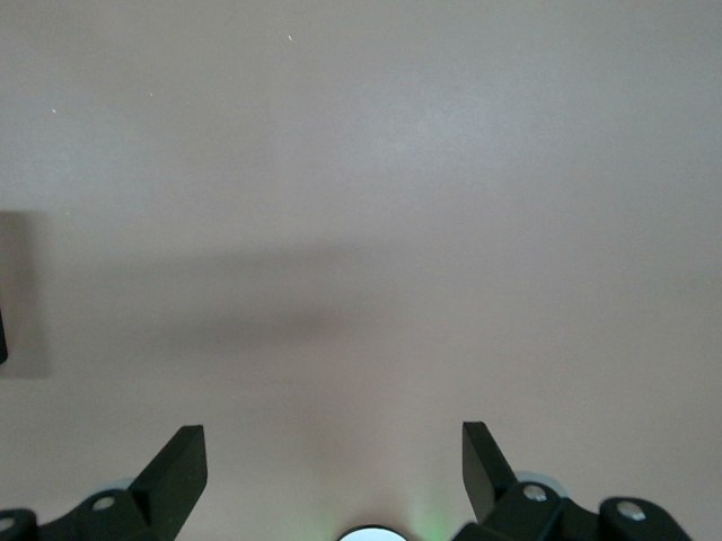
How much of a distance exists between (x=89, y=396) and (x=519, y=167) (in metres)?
0.724

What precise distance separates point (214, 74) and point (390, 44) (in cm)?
23.4

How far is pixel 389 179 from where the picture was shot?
1.948 feet

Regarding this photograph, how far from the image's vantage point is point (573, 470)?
675 mm

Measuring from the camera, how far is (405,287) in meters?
0.624

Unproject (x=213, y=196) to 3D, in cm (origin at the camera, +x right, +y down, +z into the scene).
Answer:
(-20.9, -10.5, 60.5)

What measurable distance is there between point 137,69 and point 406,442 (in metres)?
0.655

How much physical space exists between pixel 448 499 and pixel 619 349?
0.352 m

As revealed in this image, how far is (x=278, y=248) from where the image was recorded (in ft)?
2.026

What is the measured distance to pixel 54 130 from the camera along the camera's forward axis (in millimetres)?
593

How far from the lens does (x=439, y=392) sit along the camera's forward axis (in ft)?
2.151

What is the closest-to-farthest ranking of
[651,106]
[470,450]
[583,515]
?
[583,515]
[470,450]
[651,106]

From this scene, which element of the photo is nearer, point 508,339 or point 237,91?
point 237,91

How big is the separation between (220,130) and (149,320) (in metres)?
0.298

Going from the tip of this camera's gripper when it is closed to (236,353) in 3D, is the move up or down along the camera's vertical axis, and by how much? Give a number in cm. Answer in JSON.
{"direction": "down", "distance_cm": 6.2}

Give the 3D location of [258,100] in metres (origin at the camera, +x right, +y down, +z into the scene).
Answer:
(-0.139, -0.228, 0.578)

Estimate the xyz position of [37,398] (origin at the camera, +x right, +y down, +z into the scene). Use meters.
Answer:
(-0.511, 0.198, 0.677)

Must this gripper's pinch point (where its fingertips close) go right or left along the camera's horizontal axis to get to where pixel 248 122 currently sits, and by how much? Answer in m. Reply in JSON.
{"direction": "left", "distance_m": 0.144}

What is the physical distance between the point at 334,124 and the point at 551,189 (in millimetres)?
305

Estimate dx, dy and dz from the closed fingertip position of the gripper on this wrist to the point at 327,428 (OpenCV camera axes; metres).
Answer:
(-0.045, 0.182, 0.509)

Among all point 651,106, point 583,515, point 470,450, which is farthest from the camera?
point 651,106

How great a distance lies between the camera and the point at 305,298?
631 mm

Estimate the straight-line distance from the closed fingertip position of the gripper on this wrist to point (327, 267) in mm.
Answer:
464

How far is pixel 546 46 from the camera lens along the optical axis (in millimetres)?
554

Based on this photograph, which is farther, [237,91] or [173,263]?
[173,263]

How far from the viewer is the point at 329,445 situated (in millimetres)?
679
